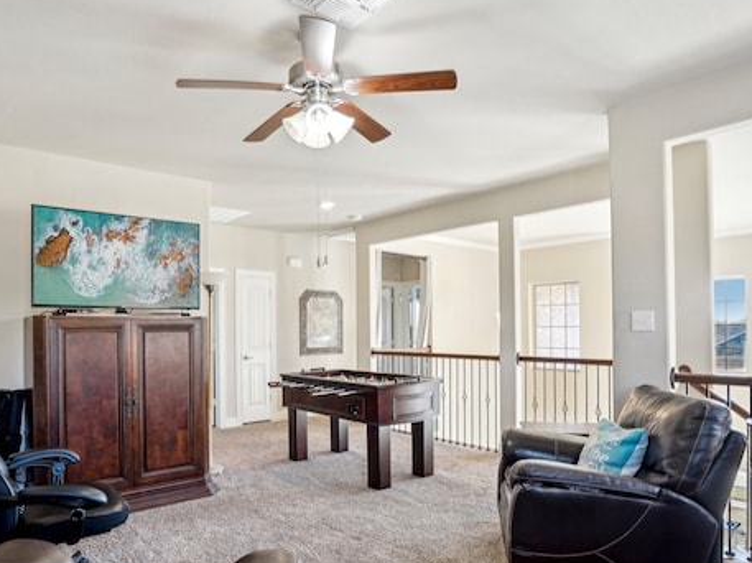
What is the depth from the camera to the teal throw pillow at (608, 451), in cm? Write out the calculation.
Edge pixels: (585, 442), (644, 455)
Actual size across the line of sight ~ 28.9 cm
Size in pixels = sqrt((644 - 585)**2 + (455 - 442)**2) = 60 px
Focal length ~ 520 px
Distance from the camera = focal length * actual size / size in pixels = 520 * 28.9 / 60 = 250.5 cm
